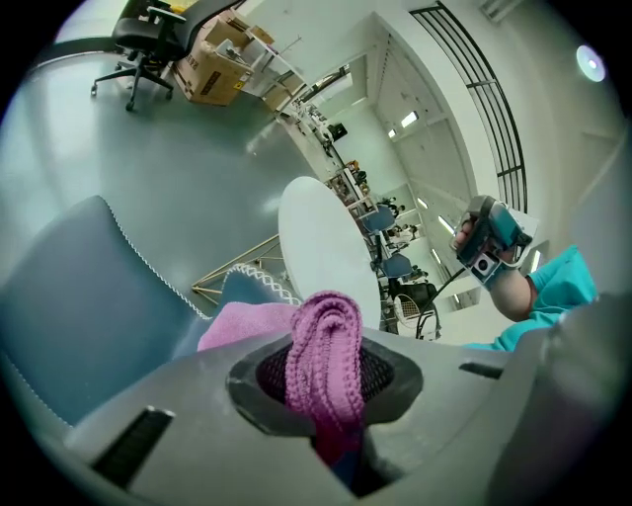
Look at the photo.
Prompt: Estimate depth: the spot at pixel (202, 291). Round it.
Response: I'd say 0.64 m.

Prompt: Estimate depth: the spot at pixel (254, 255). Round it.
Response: I'd say 0.95 m.

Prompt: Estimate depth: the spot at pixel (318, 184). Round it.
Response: I'd say 0.46 m.

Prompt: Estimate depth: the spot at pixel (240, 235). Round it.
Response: I'd say 0.93 m.

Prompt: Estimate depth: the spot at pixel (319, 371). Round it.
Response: I'd say 0.07 m.

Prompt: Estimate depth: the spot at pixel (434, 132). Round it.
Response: I'd say 2.26 m.

